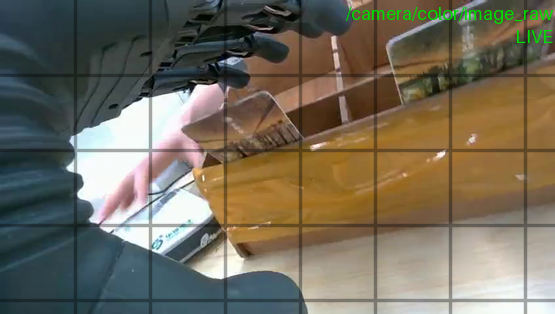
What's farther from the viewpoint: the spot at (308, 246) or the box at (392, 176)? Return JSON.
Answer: {"value": "spot at (308, 246)"}
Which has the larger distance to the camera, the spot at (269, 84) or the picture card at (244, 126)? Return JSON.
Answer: {"value": "spot at (269, 84)"}
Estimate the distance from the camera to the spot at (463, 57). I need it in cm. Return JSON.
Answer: {"value_cm": 10.8}
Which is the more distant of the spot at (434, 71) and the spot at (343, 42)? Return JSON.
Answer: {"value": "spot at (343, 42)"}
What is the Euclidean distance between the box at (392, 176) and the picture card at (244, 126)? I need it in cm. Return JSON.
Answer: {"value_cm": 7.9}
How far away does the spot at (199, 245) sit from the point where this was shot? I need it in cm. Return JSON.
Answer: {"value_cm": 23.0}
